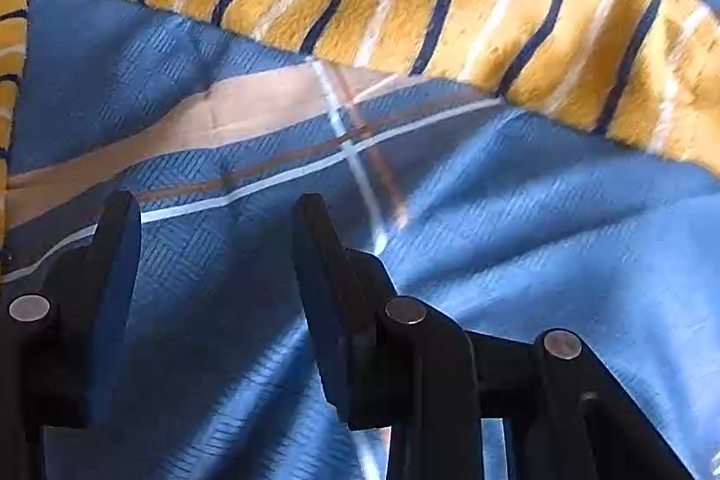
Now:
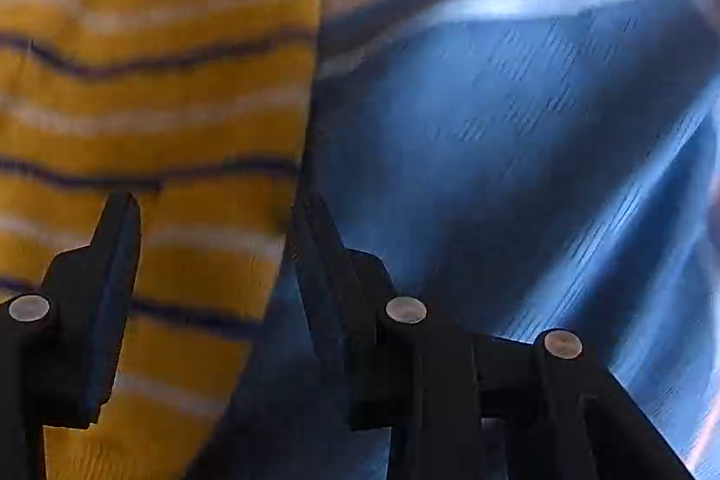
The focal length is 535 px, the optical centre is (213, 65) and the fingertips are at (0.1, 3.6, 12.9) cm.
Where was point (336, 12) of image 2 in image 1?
[17, 227]
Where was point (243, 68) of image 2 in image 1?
out of view
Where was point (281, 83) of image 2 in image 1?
out of view
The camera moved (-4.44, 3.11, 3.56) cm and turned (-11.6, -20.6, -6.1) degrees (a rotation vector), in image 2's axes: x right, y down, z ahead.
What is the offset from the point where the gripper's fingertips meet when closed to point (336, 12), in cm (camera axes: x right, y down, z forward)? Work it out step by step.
Same point in image 1: (17, 227)
Lens distortion: too large to triangulate
Depth by eye: about 16.4 cm
Right of the camera = (x - centre x) * depth / focal length = (336 - 213) * 16.4 / 535 = 3.8 cm
Down from the camera = (y - centre y) * depth / focal length = (12 - 65) * 16.4 / 535 = -1.6 cm
Offset = (right, down, depth) - fingertips = (3.8, -1.6, 16.4) - (0.1, 3.6, 12.9) = (3.7, -5.2, 3.5) cm
Between the fingers? no
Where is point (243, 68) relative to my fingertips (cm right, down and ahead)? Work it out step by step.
Same point in image 1: out of view, so can't triangulate
Depth by eye: about 15.8 cm
Right of the camera = (x - centre x) * depth / focal length = (243 - 213) * 15.8 / 535 = 0.9 cm
Down from the camera = (y - centre y) * depth / focal length = (68 - 65) * 15.8 / 535 = 0.1 cm
Offset = (right, down, depth) - fingertips = (0.9, 0.1, 15.8) - (0.1, 3.6, 12.9) = (0.8, -3.5, 2.9) cm
Between the fingers? no
